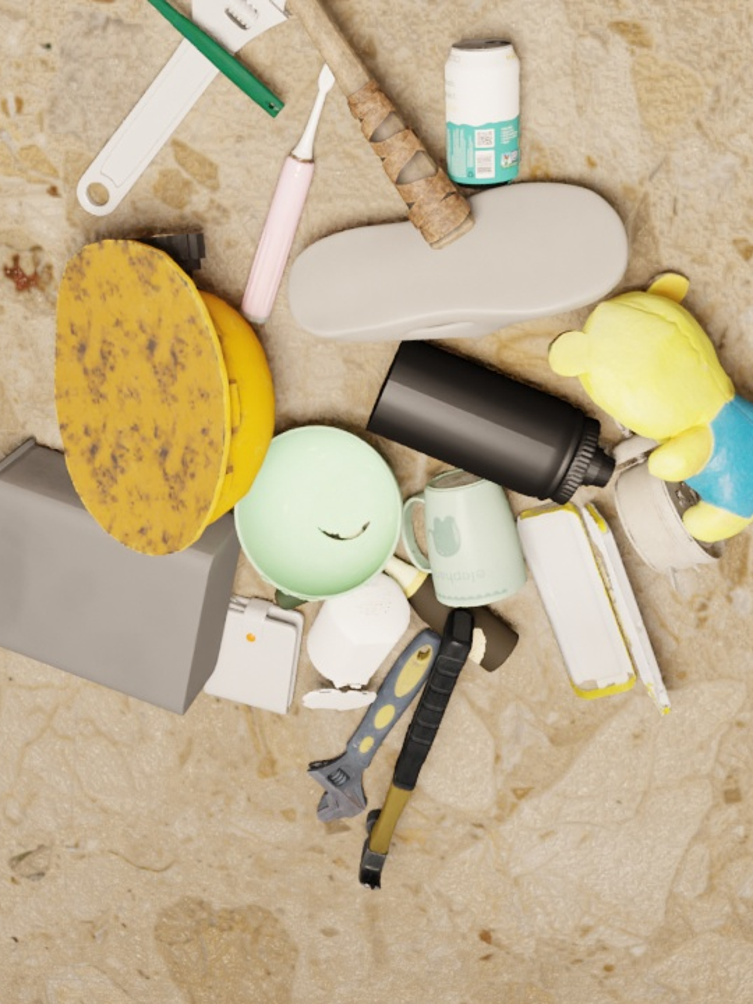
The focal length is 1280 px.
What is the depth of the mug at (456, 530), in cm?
112.8
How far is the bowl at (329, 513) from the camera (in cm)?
112.1
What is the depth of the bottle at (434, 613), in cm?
117.8
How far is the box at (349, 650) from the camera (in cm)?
119.2
